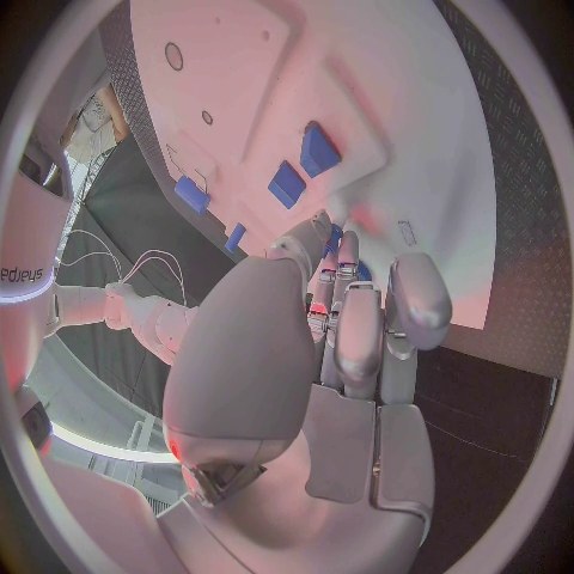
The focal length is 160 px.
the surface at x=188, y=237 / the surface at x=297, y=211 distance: 1271 mm
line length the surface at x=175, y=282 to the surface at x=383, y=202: 1407 mm
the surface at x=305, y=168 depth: 78 mm
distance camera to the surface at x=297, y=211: 148 mm
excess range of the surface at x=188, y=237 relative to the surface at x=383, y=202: 1012 mm
